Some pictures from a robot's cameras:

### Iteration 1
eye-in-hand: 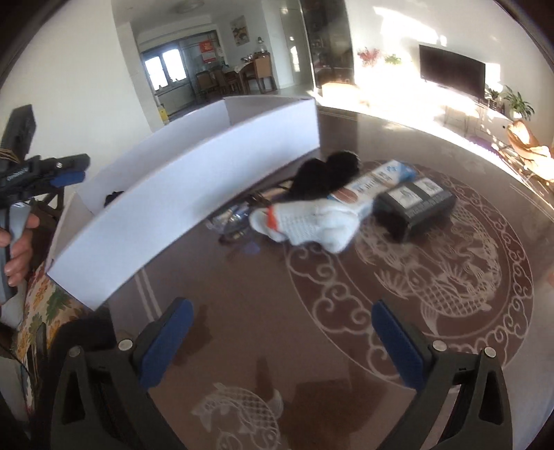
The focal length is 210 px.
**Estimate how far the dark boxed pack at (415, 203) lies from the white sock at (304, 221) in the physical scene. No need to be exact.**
about 5 inches


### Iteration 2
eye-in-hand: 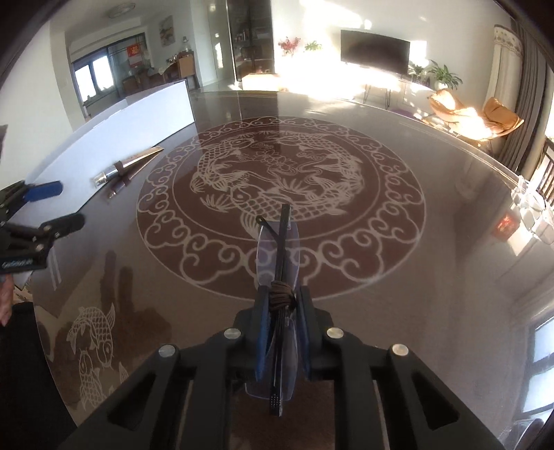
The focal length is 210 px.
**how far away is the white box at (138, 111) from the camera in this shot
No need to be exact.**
about 10 inches

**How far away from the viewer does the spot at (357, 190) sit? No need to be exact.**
about 8 inches

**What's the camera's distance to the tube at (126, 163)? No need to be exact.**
about 10 inches

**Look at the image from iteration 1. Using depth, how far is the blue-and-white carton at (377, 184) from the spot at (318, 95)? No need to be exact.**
about 132 inches

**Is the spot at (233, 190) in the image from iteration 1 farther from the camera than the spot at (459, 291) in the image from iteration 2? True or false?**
true

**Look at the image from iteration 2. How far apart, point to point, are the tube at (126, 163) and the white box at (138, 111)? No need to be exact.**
about 4 inches

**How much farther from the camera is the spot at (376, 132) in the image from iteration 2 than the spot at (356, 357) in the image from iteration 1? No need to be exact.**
6 inches

